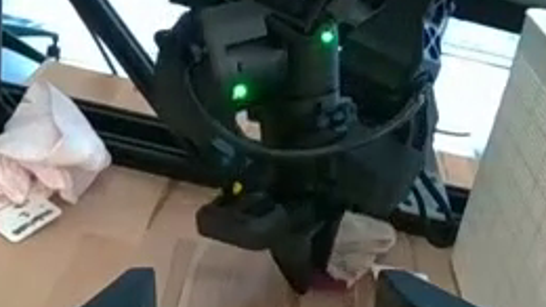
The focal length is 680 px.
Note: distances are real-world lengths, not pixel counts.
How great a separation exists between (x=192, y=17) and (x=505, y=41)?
24.56 inches

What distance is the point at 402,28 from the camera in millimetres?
534

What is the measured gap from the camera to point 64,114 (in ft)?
1.773

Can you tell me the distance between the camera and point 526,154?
0.473m

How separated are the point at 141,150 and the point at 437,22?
0.283 meters

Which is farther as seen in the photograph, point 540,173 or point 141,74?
point 141,74

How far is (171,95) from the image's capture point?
389 mm

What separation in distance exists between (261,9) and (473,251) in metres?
0.271

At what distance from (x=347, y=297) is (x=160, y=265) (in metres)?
0.148

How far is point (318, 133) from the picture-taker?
434 millimetres

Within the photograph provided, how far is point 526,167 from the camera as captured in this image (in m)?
0.470

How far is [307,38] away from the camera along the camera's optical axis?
0.405m

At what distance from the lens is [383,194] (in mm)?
456

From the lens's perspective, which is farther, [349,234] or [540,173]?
[349,234]

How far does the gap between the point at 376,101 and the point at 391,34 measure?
5.3 centimetres

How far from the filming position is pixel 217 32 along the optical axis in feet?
1.291

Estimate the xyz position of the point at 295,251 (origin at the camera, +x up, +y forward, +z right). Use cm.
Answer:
(-7.0, 48.6, 1.5)

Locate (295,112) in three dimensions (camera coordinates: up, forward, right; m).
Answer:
(0.025, 0.429, 0.013)

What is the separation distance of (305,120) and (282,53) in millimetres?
46

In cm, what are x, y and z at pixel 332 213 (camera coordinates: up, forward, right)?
(-4.3, 49.3, 4.2)
